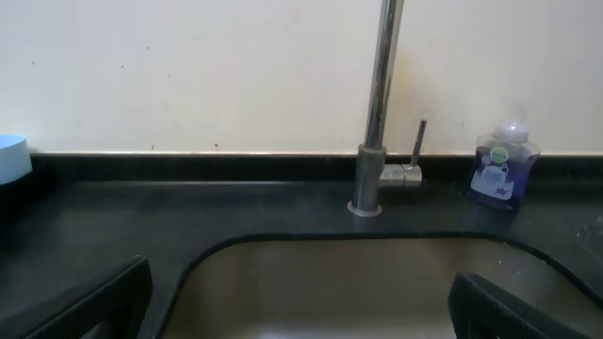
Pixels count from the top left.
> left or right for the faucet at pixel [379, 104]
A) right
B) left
A
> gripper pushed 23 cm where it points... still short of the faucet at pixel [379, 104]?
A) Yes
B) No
A
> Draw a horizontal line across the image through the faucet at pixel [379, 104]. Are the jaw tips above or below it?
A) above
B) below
B
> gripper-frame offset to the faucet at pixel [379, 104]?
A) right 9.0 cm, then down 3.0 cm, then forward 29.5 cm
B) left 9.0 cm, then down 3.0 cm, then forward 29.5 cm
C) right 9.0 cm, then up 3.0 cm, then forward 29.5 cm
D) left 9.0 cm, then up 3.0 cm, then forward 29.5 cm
A
